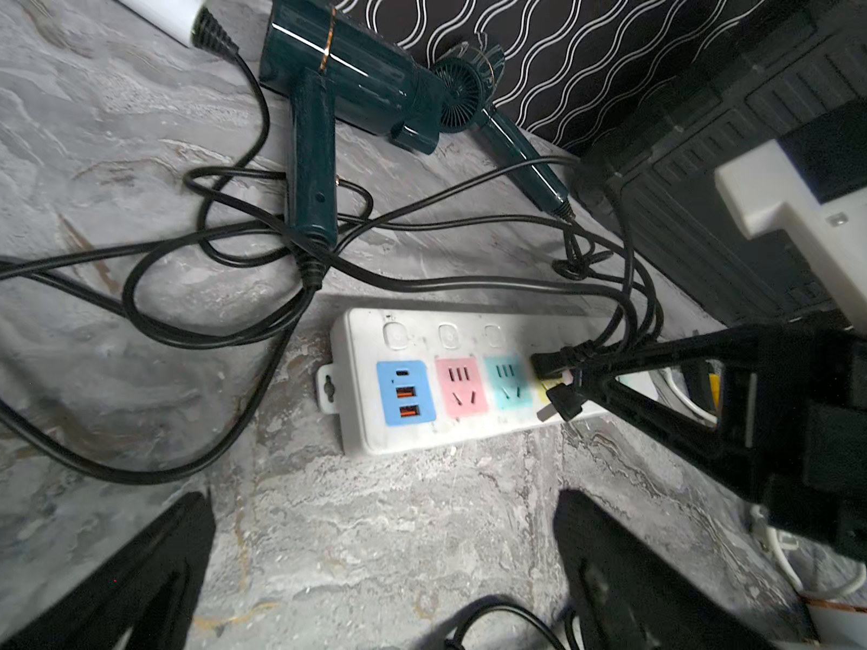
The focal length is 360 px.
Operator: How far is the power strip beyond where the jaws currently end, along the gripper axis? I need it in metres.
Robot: ~0.113m
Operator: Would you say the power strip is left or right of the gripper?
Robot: right
